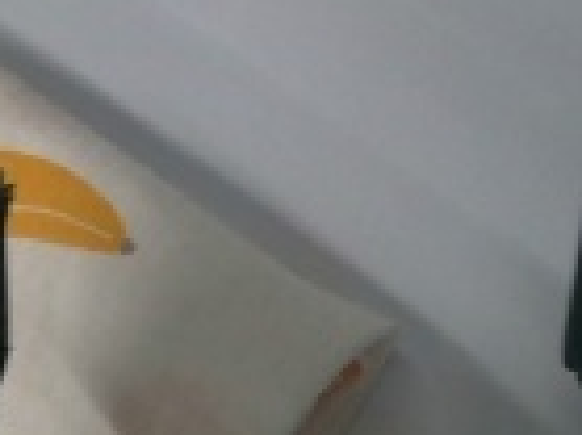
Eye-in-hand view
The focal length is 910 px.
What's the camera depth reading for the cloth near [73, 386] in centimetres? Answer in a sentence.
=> I'd estimate 11.1cm.
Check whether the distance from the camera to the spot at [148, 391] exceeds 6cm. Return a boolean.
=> true
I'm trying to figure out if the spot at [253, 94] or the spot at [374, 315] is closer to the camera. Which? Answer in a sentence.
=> Pretty sure it's the spot at [374, 315].
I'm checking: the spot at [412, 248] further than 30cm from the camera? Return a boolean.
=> false
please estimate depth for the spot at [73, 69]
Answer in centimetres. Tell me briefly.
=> Roughly 15.0cm.
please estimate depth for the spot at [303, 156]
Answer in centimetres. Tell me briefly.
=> About 13.2cm from the camera.
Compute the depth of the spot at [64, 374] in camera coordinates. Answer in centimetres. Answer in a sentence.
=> It's 11.2cm away.
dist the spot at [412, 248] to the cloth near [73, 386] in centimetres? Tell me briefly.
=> Just about 4.8cm.
